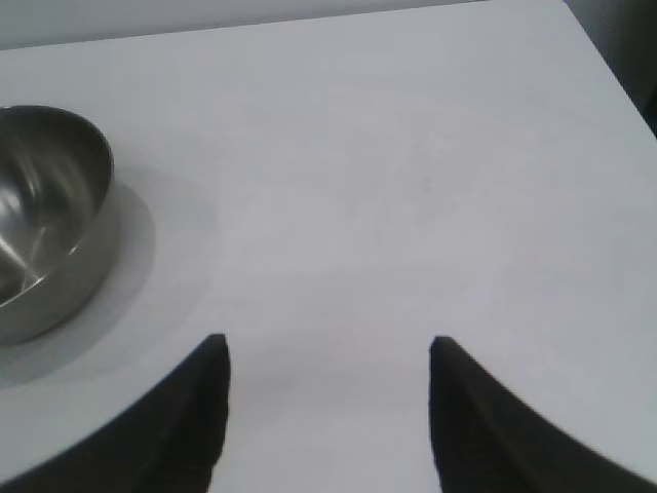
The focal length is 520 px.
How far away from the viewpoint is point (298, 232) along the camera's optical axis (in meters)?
0.422

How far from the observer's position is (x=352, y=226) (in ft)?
1.378

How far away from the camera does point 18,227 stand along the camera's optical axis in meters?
0.440

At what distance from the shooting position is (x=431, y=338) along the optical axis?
0.351 metres

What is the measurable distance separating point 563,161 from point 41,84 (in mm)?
553

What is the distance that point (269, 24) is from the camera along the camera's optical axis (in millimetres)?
635

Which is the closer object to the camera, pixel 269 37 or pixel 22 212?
pixel 22 212

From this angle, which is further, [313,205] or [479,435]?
[313,205]

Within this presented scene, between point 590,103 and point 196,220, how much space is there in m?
0.369

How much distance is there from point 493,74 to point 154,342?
1.320ft

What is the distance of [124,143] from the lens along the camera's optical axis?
51.6cm

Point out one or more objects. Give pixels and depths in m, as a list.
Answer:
- container (46, 216): 0.447 m

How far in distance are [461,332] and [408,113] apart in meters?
0.236

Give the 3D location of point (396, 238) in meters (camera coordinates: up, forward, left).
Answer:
(-0.003, 0.407, -0.050)

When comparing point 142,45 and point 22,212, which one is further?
point 142,45

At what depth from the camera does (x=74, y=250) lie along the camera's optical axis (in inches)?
12.99

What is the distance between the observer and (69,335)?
0.380 meters

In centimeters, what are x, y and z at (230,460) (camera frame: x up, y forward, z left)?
(-13.4, 31.5, 6.0)
